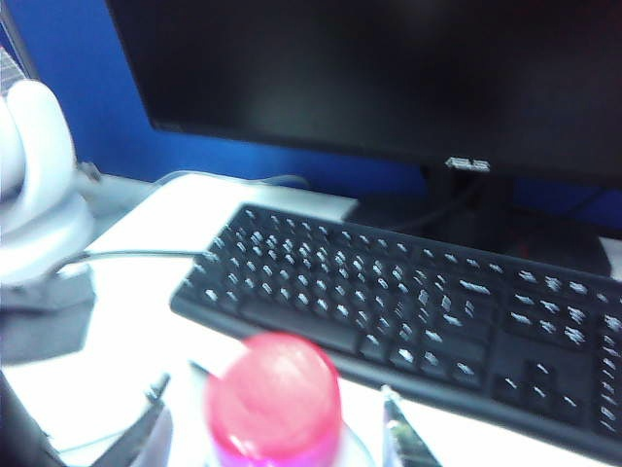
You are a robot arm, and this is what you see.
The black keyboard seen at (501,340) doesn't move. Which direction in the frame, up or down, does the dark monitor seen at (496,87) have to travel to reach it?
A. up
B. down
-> B. down
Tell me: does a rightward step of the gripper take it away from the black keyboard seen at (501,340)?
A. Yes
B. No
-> B. No
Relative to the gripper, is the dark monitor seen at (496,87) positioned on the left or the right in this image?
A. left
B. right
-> B. right
